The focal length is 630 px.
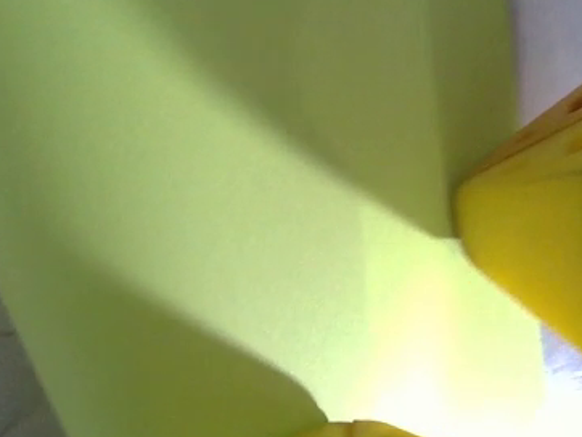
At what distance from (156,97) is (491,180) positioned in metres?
0.054

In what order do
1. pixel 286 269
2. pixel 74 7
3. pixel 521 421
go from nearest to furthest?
pixel 74 7, pixel 286 269, pixel 521 421

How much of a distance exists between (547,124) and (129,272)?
0.072 meters

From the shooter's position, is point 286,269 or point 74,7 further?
point 286,269

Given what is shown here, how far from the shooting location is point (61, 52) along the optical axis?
2.83 inches

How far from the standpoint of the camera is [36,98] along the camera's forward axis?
7.2 centimetres

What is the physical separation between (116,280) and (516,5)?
0.082m

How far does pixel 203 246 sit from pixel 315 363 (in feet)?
0.096

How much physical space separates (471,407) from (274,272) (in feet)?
0.197

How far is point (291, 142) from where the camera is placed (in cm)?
9.0

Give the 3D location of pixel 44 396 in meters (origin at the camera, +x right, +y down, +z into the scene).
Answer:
(-0.030, 0.022, 0.079)

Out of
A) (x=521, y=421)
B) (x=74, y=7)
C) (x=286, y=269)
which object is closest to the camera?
(x=74, y=7)

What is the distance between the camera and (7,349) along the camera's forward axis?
2.98 inches

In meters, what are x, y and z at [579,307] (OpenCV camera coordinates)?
(0.042, 0.013, 0.088)

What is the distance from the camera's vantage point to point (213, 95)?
8.2 centimetres

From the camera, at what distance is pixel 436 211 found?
0.356 feet

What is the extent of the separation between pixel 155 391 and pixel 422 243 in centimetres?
5.0

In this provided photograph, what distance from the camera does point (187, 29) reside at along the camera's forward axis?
0.259 feet

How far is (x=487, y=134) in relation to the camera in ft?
0.366

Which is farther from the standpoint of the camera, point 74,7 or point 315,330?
point 315,330

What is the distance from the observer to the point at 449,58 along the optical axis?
103 mm

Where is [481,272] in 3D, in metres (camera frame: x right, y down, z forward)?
(0.034, 0.010, 0.110)

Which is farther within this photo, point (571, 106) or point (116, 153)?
point (571, 106)
